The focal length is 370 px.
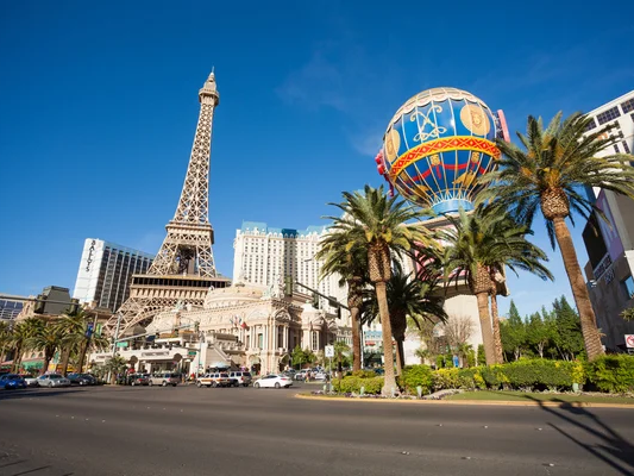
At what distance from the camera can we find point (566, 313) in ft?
202

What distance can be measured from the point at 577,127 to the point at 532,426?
1580 cm

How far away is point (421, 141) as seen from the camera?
132 feet

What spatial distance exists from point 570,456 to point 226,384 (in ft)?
120

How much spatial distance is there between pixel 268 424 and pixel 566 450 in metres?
7.50

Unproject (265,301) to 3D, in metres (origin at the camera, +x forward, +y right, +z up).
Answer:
(77.68, -10.62, -13.40)

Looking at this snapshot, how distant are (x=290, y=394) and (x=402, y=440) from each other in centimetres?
1763

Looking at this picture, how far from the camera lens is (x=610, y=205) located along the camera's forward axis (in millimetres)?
49386

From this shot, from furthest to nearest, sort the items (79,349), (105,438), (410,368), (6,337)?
1. (6,337)
2. (79,349)
3. (410,368)
4. (105,438)

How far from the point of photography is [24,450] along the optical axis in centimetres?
783

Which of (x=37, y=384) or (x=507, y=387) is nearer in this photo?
(x=507, y=387)

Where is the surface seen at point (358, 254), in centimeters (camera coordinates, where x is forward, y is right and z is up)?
(2311, 267, -102)

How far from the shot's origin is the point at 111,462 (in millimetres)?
6754

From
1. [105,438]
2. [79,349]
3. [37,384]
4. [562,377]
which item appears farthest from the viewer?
[79,349]

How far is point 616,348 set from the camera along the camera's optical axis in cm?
5758

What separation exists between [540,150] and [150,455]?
20683 mm

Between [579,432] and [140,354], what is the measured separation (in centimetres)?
6894

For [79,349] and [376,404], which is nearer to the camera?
[376,404]

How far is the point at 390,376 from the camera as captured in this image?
19.2 meters

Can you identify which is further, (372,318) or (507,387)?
(372,318)

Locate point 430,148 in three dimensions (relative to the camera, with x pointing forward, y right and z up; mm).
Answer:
(39861, 12468, 9855)

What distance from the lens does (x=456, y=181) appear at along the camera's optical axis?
41115mm

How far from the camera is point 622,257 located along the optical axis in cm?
4754
